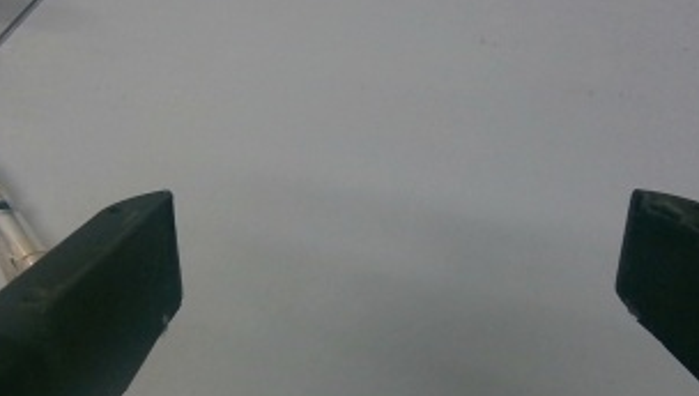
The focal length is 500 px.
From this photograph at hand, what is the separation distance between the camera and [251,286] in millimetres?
172

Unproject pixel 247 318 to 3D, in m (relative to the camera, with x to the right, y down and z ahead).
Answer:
(-0.034, 0.040, 0.167)

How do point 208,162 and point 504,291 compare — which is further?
point 208,162

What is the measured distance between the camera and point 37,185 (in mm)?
202

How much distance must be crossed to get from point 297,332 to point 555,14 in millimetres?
184

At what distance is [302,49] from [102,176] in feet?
0.338

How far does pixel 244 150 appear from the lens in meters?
0.203

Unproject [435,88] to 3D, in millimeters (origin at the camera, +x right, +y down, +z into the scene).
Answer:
(37, -47, 212)

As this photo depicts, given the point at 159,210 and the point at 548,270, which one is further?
the point at 548,270

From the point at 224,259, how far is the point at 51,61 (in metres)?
0.149

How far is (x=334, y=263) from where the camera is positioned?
17.4 cm

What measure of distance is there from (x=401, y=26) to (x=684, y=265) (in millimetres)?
183

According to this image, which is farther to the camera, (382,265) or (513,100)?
(513,100)

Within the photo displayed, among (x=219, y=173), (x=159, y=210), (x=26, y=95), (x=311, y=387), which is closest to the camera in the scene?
(x=159, y=210)

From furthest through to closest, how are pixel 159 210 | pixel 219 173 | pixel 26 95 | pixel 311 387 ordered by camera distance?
pixel 26 95 → pixel 219 173 → pixel 311 387 → pixel 159 210

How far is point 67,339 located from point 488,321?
0.418 feet

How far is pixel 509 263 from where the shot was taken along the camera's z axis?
169 millimetres

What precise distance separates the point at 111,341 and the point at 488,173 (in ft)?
0.486

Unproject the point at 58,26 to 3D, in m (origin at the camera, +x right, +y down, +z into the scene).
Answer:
(-0.151, -0.089, 0.255)

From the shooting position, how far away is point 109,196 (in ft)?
0.643

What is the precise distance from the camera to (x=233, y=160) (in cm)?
20.1

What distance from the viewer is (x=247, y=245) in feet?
0.593

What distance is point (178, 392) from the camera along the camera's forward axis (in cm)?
15.6
